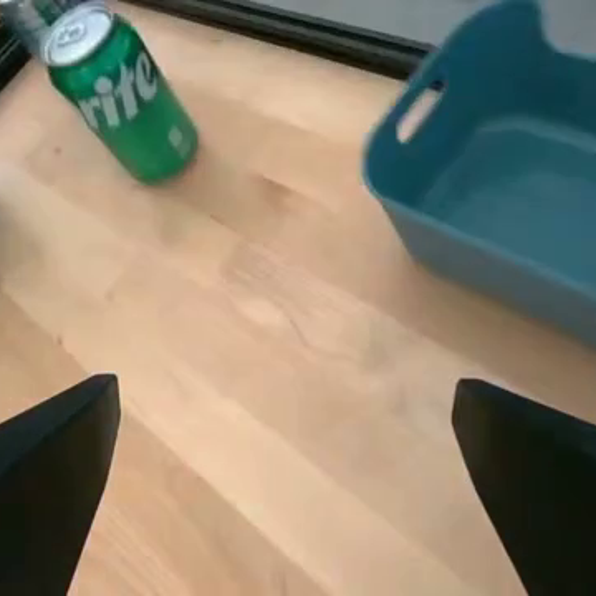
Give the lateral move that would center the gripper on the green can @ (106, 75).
Left: 9.3 cm
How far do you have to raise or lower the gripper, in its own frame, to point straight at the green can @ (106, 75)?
Up: 7.1 cm
